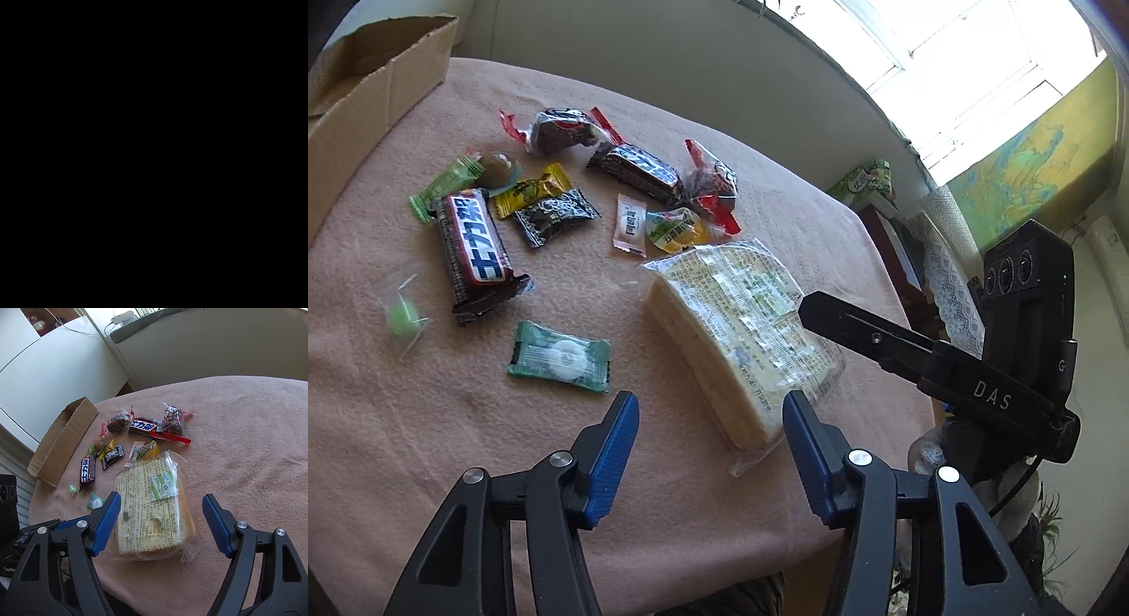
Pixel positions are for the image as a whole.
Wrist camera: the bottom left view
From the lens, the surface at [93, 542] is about 6.8 centimetres away.
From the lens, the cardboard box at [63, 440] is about 30.2 centimetres away.
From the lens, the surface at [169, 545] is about 10.8 centimetres away.
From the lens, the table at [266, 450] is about 13.8 centimetres away.
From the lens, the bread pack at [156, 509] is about 12.8 centimetres away.
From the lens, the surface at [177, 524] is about 11.2 centimetres away.
